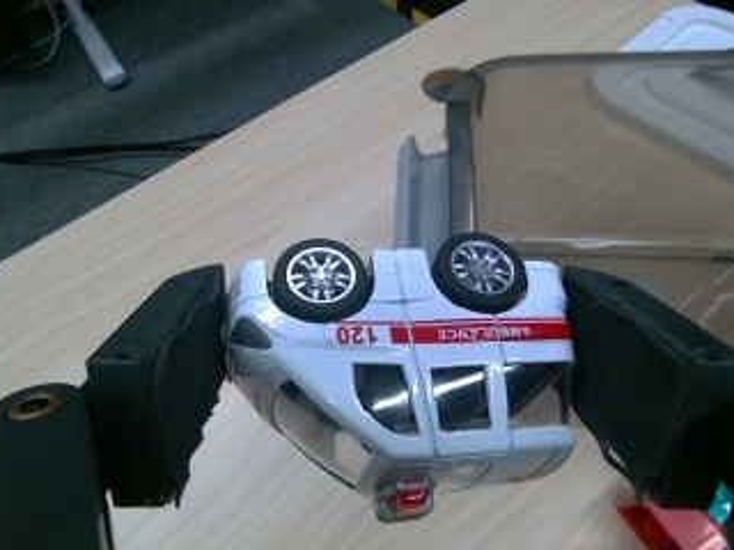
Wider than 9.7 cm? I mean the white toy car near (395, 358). Nope.
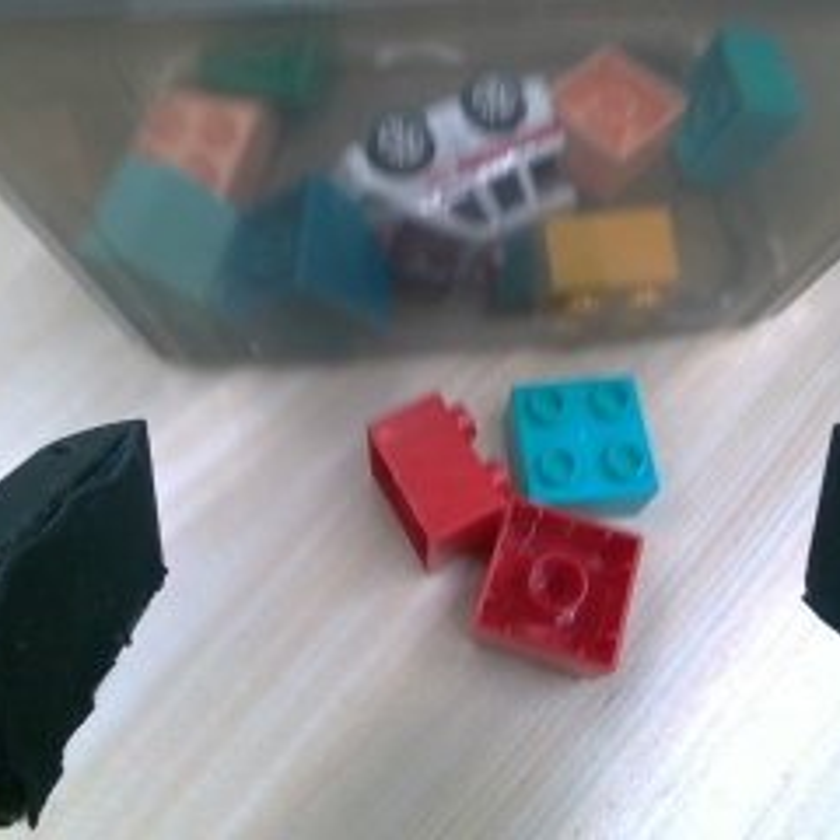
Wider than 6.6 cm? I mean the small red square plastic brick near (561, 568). Nope.
